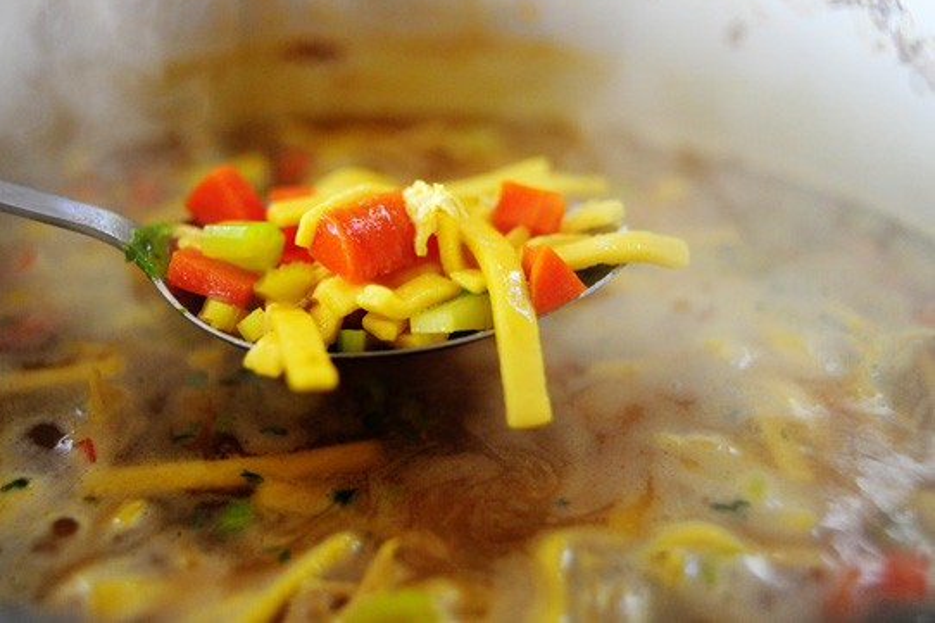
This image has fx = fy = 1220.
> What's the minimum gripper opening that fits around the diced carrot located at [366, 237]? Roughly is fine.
14 mm
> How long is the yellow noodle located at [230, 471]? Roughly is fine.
54 mm
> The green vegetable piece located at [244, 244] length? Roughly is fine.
15 mm
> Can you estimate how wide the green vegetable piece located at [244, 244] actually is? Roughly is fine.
8 mm
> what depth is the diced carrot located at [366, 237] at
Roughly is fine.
213 mm
